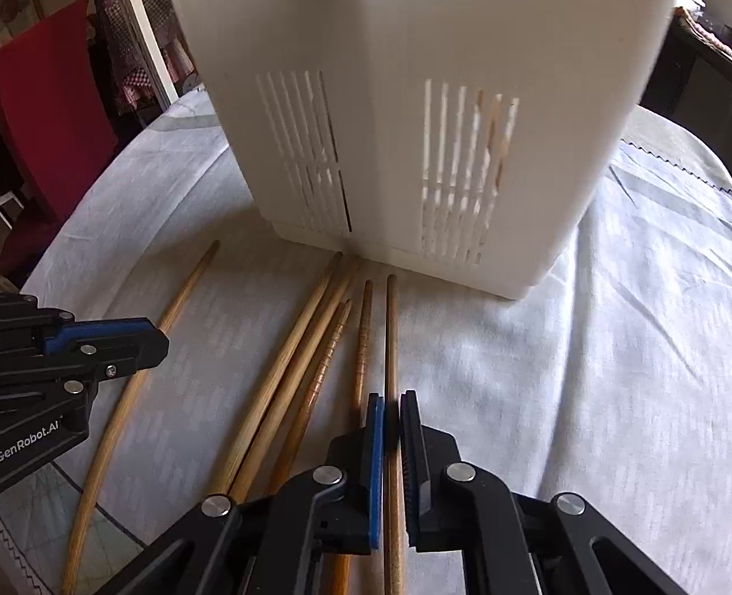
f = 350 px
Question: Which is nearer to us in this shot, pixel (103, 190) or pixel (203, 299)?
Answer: Pixel (203, 299).

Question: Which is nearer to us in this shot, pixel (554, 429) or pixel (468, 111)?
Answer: Pixel (468, 111).

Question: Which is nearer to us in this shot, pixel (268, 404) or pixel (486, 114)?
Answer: Pixel (486, 114).

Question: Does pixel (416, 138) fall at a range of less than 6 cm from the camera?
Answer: No.

